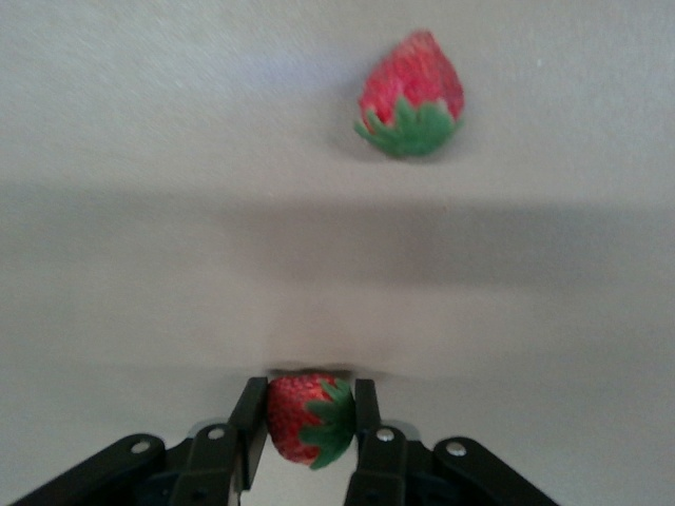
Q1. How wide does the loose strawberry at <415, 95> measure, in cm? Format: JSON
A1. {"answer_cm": 3.1}

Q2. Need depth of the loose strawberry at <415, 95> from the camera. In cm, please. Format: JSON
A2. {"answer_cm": 10.9}

